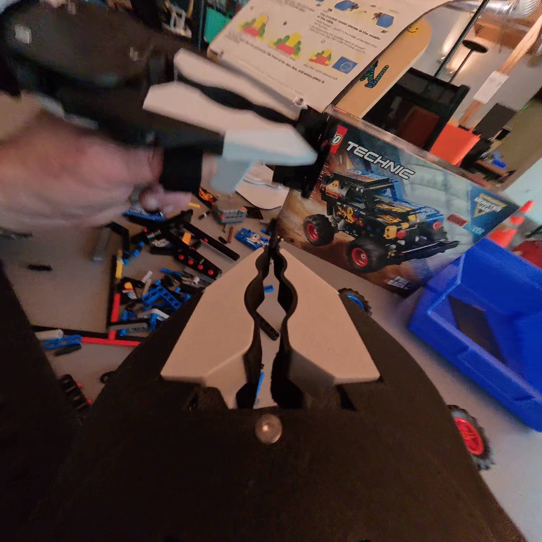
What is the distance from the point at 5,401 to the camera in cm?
14.3

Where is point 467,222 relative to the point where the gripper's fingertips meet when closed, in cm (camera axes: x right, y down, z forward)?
(25.3, -4.8, 14.1)

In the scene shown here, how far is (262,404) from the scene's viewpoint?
0.21m

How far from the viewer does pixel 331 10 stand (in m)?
0.37

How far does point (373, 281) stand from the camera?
39.4 cm

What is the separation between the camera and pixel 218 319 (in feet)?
0.27

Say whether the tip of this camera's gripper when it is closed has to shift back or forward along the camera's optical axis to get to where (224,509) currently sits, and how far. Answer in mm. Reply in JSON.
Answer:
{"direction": "back", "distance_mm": 113}

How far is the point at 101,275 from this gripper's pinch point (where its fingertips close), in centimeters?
20.5

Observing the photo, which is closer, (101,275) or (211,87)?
(211,87)

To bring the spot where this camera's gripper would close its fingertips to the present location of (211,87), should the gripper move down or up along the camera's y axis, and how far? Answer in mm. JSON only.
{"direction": "up", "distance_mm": 96}

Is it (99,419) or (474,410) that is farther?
(474,410)

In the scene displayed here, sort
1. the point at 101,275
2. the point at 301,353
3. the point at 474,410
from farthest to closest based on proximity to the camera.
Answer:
1. the point at 474,410
2. the point at 101,275
3. the point at 301,353

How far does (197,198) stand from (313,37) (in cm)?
32.3

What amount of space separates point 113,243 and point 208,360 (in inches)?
10.97

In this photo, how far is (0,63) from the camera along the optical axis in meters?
0.10

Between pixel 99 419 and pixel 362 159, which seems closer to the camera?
pixel 99 419

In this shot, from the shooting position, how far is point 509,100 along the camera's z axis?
15.137 ft

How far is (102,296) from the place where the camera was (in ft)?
0.75

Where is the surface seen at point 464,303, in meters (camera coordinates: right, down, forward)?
(0.375, 0.063, 0.442)

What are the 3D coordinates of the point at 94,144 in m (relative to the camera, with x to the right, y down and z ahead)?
(-0.097, -0.069, 0.125)

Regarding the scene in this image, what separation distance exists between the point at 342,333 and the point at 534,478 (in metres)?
0.37

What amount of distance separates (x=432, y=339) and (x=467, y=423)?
10.7cm

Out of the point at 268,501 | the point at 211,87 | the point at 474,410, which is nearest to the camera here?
the point at 268,501

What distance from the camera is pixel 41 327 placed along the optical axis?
0.19 metres

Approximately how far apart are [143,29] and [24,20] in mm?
54

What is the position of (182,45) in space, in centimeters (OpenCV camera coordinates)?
(-5.6, -14.2, 14.4)
